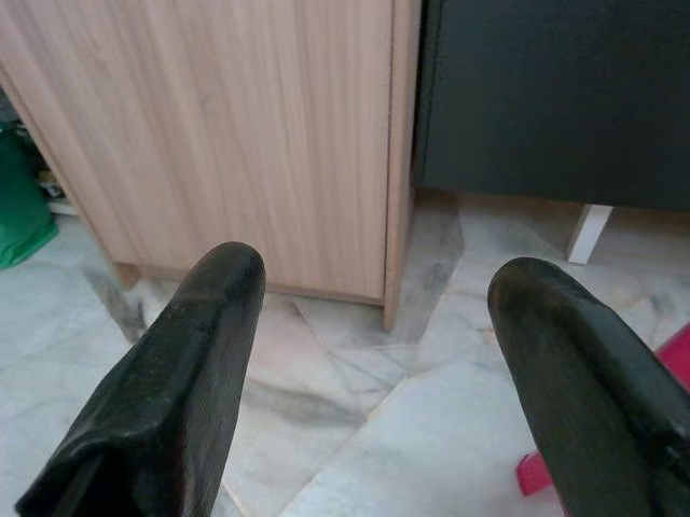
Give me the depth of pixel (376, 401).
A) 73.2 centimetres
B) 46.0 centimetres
A
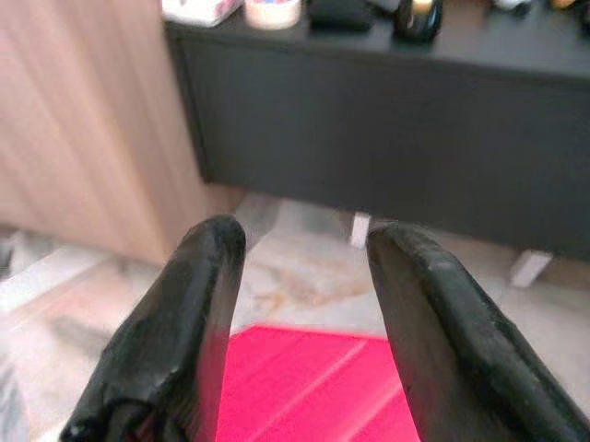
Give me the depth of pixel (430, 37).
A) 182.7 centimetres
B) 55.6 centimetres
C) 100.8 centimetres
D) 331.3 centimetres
B
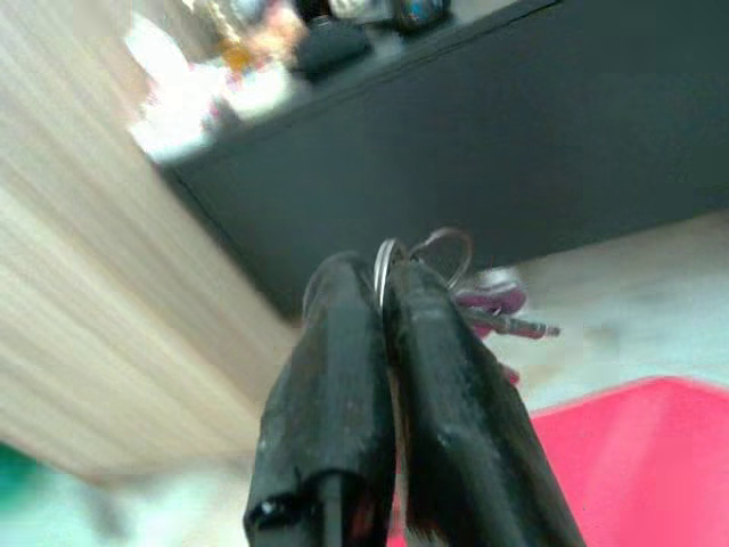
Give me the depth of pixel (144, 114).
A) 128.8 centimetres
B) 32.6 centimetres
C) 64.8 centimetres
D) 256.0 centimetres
C
